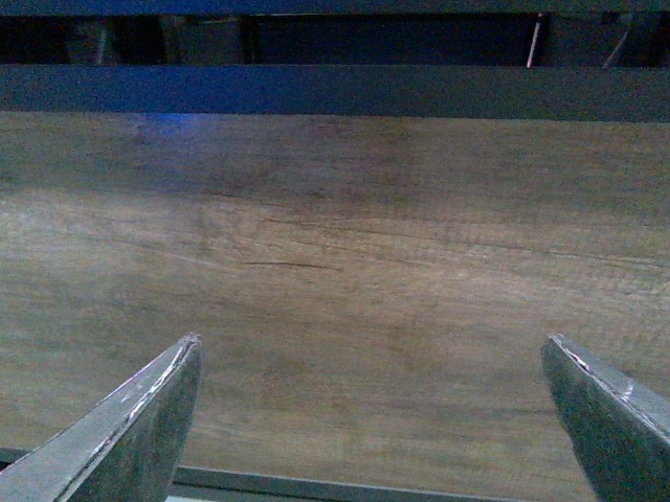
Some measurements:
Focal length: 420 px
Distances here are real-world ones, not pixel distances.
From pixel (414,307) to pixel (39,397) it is 43.3 centimeters.
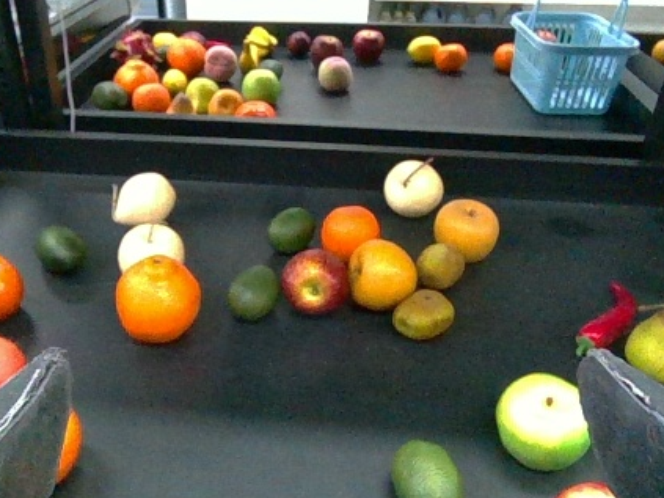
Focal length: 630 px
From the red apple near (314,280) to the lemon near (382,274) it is 8.1 centimeters.
